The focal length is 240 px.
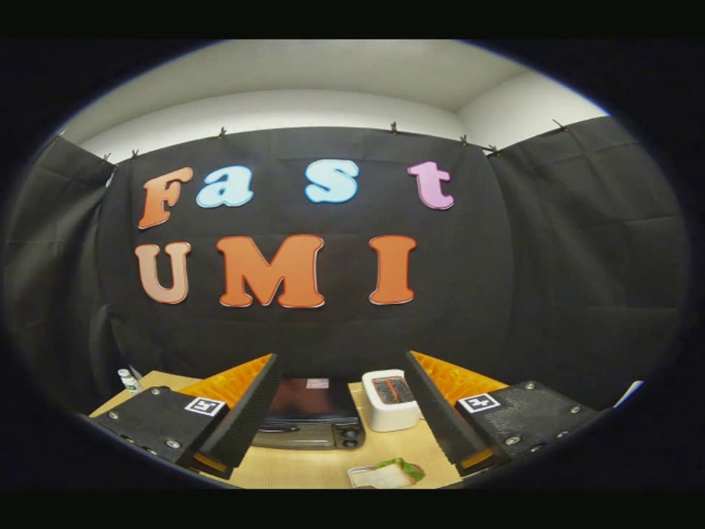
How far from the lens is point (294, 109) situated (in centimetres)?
144.5

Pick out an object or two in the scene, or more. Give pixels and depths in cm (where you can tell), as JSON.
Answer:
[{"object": "white toaster", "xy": [389, 400], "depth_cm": 49.6}, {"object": "small white bottle", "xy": [128, 380]}, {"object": "food", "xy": [389, 474]}, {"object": "toaster oven", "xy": [311, 415], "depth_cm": 40.0}, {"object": "wooden table", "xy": [307, 466]}]

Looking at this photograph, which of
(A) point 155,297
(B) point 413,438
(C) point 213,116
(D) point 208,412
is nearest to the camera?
(D) point 208,412

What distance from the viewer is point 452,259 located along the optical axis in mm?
881

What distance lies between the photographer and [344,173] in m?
0.856

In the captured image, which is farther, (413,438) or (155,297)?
(155,297)

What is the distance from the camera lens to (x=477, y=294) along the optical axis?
882 mm

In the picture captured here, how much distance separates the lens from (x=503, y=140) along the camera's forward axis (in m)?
1.362

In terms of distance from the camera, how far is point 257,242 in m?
0.805

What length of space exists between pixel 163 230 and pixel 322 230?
0.683 metres

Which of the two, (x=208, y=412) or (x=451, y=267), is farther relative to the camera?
(x=451, y=267)

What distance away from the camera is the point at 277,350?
0.796 metres

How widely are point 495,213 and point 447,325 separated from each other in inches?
24.24

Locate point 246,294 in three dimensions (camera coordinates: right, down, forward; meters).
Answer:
(-0.377, 0.122, 0.791)

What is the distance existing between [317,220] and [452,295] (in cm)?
60.4

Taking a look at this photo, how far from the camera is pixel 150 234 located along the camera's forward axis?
2.479ft

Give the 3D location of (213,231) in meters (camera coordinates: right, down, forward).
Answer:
(-0.521, -0.147, 0.790)

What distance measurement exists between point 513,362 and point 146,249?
172.0 centimetres
